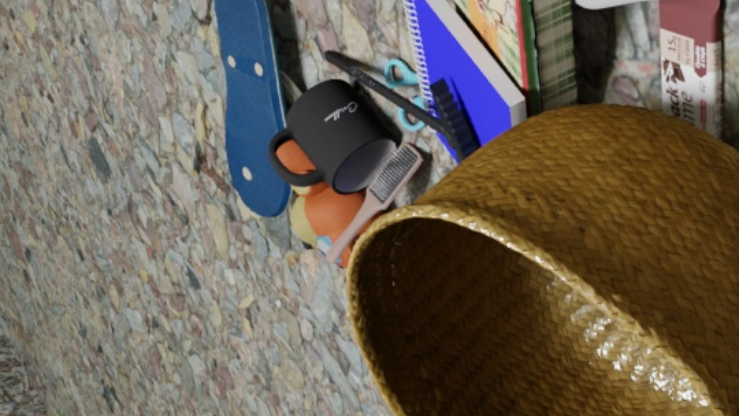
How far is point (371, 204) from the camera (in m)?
1.19
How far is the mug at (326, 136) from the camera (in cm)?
123.0
